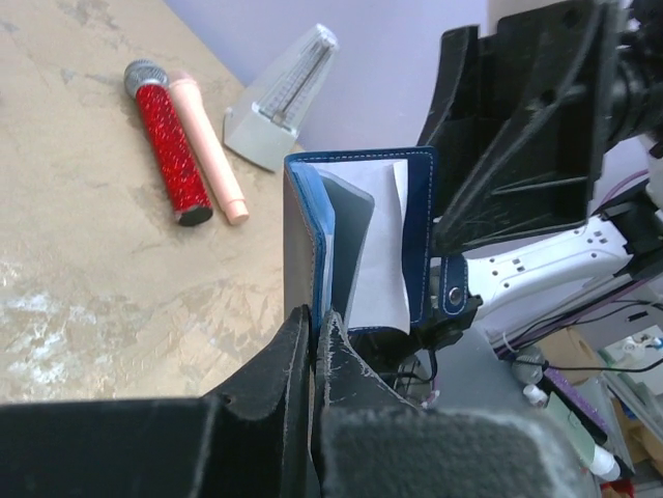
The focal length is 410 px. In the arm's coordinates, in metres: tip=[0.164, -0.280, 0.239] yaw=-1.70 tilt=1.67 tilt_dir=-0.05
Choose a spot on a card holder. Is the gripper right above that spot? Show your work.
Card holder: at (357, 206)
Going straight down, the gripper lands at: (107, 493)
Offset right in the image ≈ 0.010 m
Offset up in the image ≈ 0.062 m
Image right, in the arm's axes = (cos(yaw), sin(yaw)) = (cos(-1.70), sin(-1.70)) = (-0.129, -0.992)
Image up, in the arm's axes = (-sin(yaw), cos(yaw)) = (0.992, -0.129)
Move = offset right × image right + offset up × image up = 0.010 × (-0.129, -0.992) + 0.062 × (0.992, -0.129) = (0.060, -0.018) m
Target = tip + move = (0.164, -0.280) + (0.060, -0.018) = (0.224, -0.298) m
Distance to move = √(0.060² + (-0.018)²) = 0.063 m
Lined up (within 0.02 m)? 0.063 ≥ 0.02, so no
